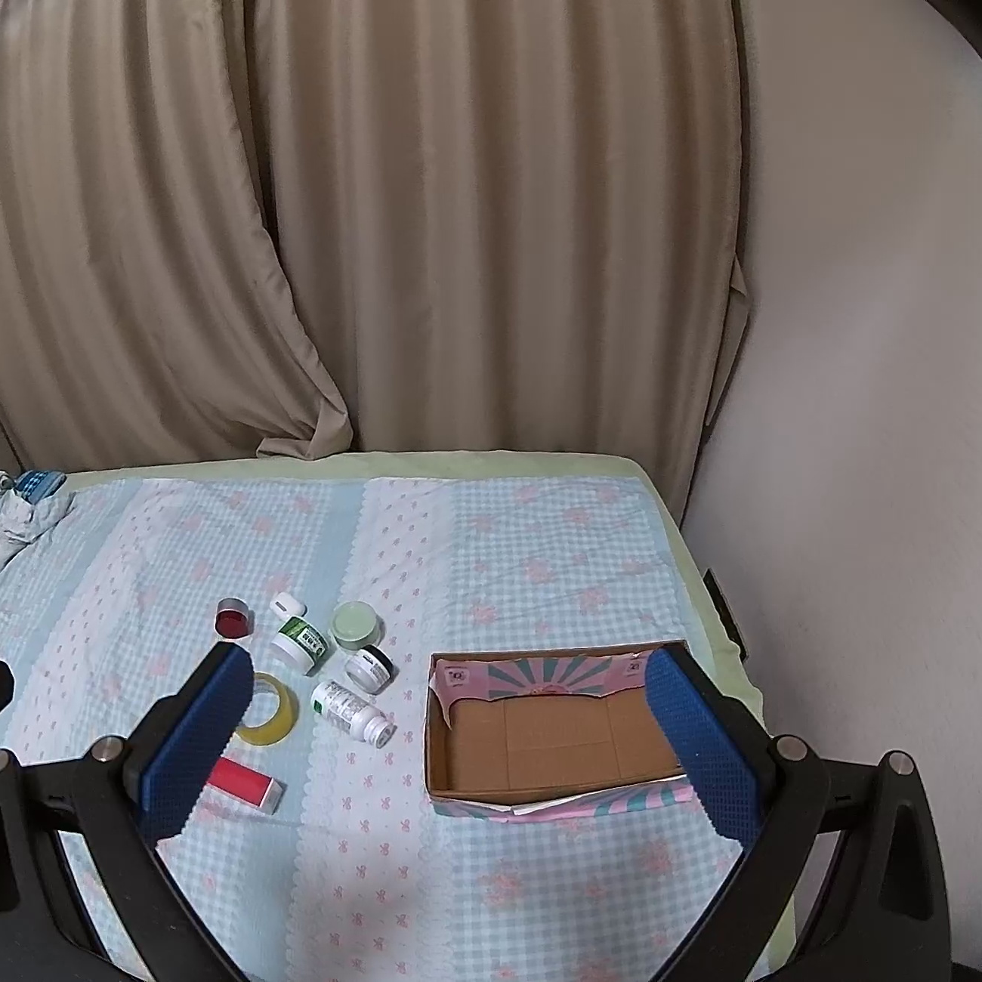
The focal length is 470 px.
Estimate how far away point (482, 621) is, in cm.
65.1
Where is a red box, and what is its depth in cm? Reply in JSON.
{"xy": [242, 785], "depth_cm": 43.3}
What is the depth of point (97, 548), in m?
0.772
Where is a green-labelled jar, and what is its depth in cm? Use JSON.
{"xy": [298, 642], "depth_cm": 57.5}
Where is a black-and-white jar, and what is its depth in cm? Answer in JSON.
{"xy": [369, 666], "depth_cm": 56.1}
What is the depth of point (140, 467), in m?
1.060
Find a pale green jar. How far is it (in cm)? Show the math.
Location: (356, 624)
Endpoints: (329, 633), (380, 617)
Size in the image = √((380 - 329)² + (633 - 617)²) = 53 px
Real size ≈ 7.4 cm
Distance from the camera = focal length · real size / size in the image = 470 · 7.4 / 53 = 65.6 cm
